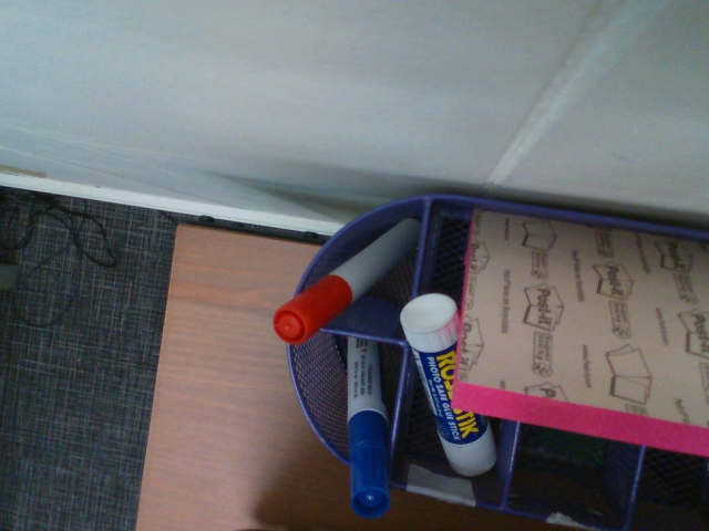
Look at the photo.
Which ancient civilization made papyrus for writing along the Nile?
The ancient Egyptians made papyrus for writing along the Nile.
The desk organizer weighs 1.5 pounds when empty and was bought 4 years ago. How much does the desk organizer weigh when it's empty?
The desk organizer weighs 1.5 pounds when empty.
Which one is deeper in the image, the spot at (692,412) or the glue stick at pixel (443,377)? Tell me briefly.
Looks like the glue stick at pixel (443,377).
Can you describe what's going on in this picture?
A purple mesh desk organizer sits on a wooden surface beside a pale wall. It holds a red-capped marker, a blue-capped marker, a glue stick and a pink-edged pack with Post-it printing. Dark carpet with some thin black cables is visible on the left.
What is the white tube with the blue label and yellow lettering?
A glue stick
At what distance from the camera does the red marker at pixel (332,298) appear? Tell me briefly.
Close to 0.247 metres.
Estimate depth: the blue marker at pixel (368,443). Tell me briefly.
Somewhere near 0.241 metres.
